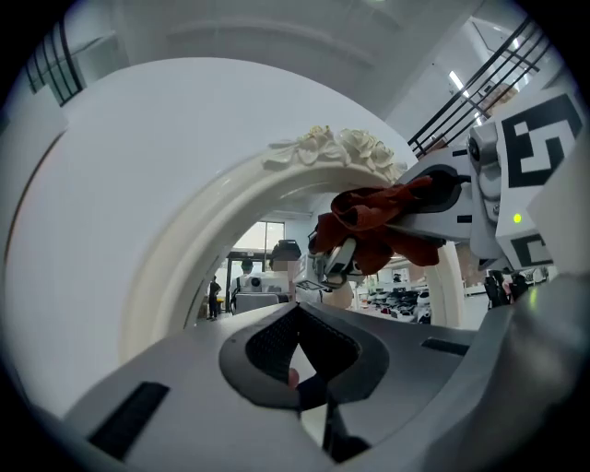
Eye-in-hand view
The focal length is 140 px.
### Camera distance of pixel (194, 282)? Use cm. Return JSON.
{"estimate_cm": 8.9}

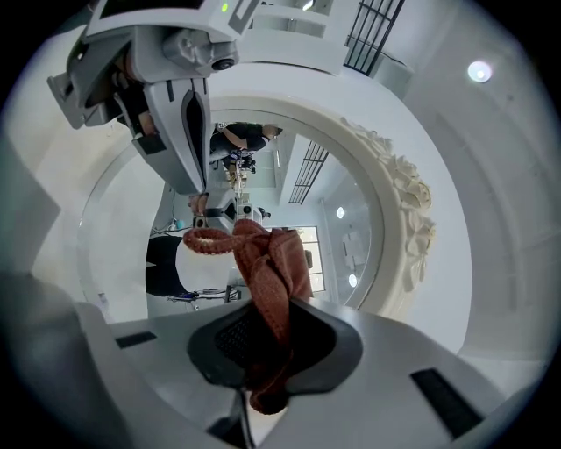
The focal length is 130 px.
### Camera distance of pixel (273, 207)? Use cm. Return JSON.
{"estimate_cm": 669.1}

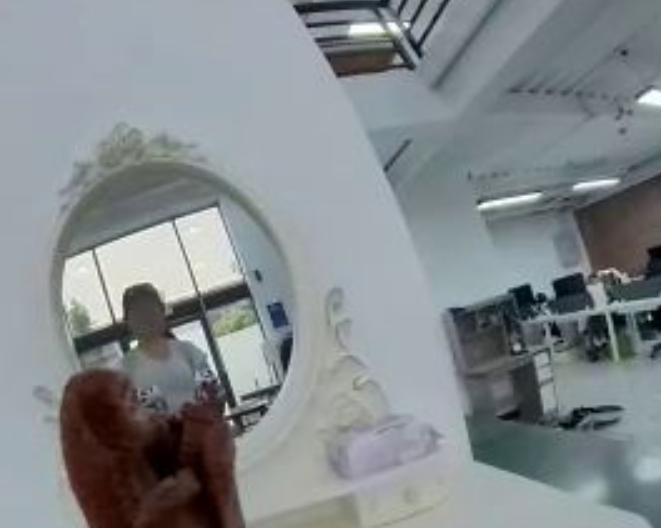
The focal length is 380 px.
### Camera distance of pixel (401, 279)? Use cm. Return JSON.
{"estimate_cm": 79.7}

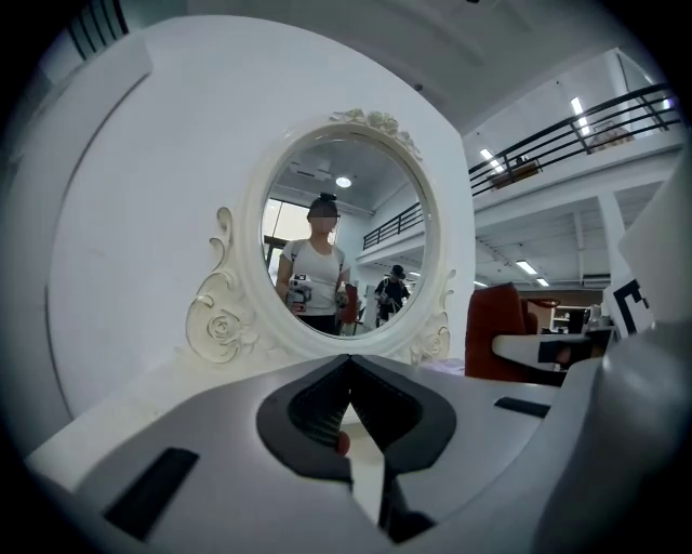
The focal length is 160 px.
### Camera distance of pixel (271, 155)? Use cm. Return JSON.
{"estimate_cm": 28.6}

